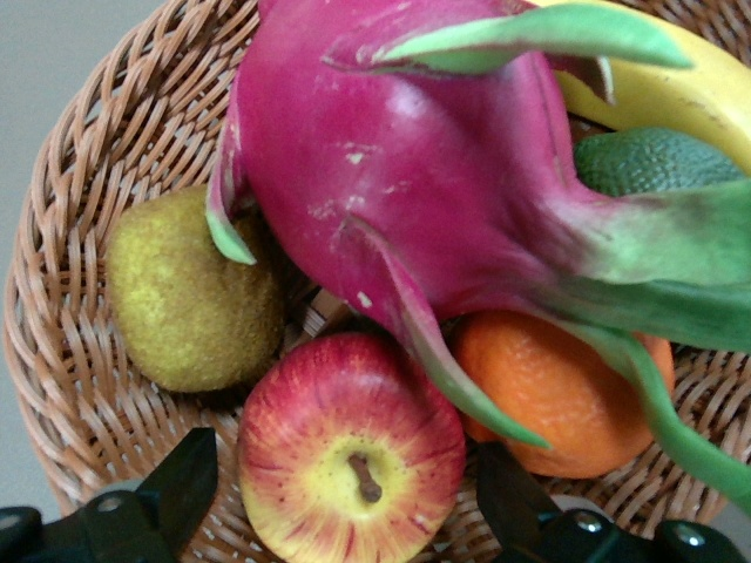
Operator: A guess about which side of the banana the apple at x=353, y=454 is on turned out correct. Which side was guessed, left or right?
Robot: Left
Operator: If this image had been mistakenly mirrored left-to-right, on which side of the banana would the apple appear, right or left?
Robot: Right
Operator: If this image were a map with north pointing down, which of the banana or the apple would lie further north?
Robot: The apple
